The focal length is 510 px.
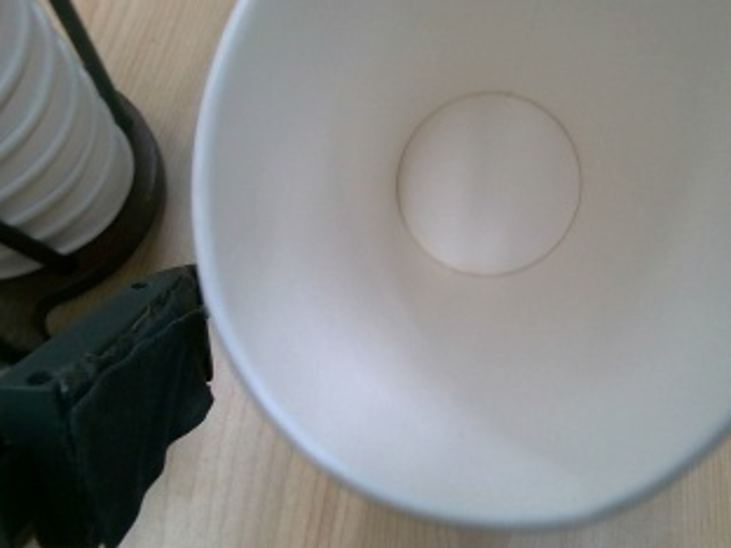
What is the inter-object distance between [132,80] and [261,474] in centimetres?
18.6

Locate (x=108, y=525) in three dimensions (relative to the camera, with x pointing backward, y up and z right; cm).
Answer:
(-6.7, -3.2, -3.3)

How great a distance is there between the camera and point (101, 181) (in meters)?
0.189

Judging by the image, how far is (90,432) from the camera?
0.207ft

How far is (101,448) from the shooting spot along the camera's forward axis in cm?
6.5

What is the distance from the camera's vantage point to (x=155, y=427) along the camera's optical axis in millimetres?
75

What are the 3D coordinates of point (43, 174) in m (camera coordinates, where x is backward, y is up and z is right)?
(-0.164, 0.031, -0.100)

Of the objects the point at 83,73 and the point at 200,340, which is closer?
the point at 200,340

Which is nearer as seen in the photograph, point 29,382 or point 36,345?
point 29,382

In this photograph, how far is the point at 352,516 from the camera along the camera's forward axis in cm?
18.0

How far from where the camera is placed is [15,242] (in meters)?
0.168

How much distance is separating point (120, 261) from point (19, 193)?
0.050 metres

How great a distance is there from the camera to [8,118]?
145 millimetres

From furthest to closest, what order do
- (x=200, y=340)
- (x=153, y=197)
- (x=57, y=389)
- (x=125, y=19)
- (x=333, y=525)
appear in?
(x=125, y=19) > (x=153, y=197) > (x=333, y=525) > (x=200, y=340) > (x=57, y=389)

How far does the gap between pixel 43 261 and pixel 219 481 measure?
0.099 meters

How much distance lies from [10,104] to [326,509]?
0.159 metres

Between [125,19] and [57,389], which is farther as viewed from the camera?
[125,19]

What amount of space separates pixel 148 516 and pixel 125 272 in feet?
0.301

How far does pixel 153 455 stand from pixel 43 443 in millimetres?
18

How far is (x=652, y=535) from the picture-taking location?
180mm

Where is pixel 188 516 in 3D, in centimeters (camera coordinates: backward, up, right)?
(-18.0, -8.5, -6.1)

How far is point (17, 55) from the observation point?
14.2 cm

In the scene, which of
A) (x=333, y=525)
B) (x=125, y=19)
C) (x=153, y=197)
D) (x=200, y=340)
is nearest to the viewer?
(x=200, y=340)
